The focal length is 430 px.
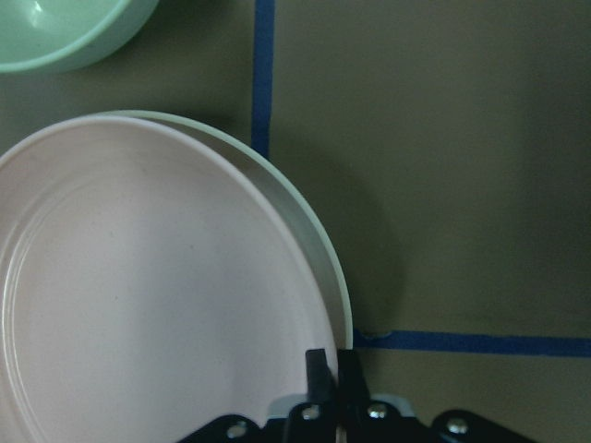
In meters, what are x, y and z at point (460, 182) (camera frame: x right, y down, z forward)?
(0.081, -0.020, 0.214)

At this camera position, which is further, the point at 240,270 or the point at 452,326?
the point at 452,326

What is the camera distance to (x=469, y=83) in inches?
8.28

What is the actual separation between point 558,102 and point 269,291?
6.56 inches

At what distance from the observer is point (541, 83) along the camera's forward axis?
20.8cm

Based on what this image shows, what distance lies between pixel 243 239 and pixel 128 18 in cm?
10.2

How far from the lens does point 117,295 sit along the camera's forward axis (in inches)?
8.04

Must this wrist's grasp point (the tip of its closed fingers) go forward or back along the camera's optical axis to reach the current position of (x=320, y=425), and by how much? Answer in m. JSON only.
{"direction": "back", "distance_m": 0.052}

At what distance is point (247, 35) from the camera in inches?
8.49

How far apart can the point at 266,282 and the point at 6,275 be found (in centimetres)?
13.2

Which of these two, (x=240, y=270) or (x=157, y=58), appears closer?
(x=240, y=270)

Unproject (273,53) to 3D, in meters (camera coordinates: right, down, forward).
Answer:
(-0.012, -0.085, 0.216)

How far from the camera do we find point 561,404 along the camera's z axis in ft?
0.716

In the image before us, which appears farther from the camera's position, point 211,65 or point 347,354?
point 211,65

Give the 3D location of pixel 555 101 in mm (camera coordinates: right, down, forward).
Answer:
(126, -59, 208)

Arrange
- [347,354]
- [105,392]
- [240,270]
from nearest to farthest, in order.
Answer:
[347,354]
[240,270]
[105,392]

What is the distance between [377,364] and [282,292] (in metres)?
0.081

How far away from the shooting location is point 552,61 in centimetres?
20.7

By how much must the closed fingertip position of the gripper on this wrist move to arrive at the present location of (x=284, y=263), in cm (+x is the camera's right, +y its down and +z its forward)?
(-1.8, -4.1, 1.1)

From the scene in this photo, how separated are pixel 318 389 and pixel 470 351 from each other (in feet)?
0.407

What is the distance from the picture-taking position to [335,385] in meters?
0.140

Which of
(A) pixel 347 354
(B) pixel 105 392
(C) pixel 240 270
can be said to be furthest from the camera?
(B) pixel 105 392

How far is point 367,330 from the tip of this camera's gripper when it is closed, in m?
0.066

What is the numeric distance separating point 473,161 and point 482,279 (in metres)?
0.060

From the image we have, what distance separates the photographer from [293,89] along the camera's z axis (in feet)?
0.709

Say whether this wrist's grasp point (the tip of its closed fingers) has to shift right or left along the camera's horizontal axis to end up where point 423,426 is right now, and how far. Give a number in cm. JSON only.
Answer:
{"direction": "right", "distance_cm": 2.1}

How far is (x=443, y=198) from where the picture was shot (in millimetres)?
215
